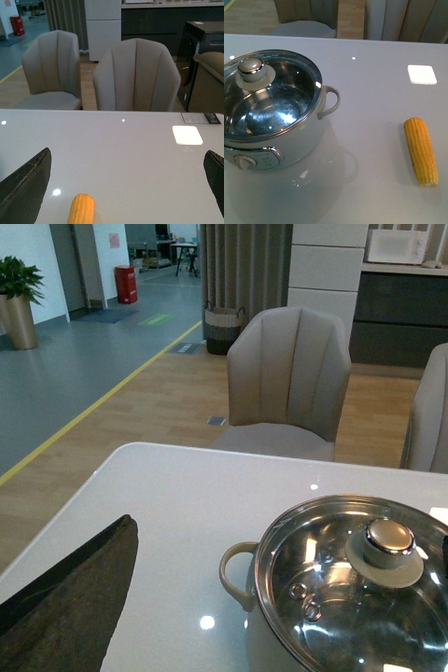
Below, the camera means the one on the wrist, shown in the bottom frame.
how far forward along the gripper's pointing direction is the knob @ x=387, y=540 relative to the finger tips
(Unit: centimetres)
16.2
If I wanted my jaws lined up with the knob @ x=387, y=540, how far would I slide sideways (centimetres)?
10.6 to the right
